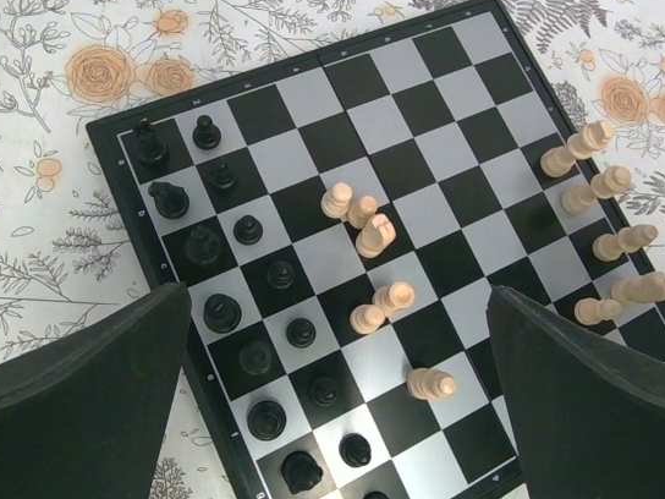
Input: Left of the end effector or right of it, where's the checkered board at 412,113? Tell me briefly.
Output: Right.
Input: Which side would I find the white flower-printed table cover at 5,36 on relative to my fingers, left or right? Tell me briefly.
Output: Left, as far as I can tell.
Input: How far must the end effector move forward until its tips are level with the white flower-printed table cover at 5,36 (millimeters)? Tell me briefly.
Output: Still 208 mm.
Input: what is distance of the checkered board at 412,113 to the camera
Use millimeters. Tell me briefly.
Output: That's 329 mm.
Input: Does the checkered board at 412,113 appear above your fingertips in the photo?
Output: Yes.
